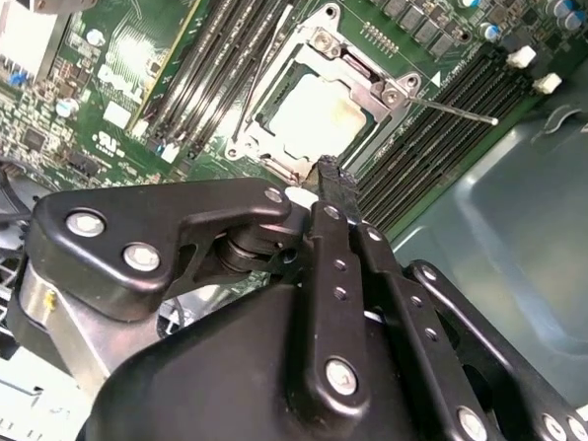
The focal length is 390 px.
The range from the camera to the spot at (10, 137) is 9.3 in.
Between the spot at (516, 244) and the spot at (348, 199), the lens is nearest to the spot at (348, 199).
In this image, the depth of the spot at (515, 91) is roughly 8.0 in.
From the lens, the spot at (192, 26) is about 7.0 in away.
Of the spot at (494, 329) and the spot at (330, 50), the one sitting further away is the spot at (330, 50).
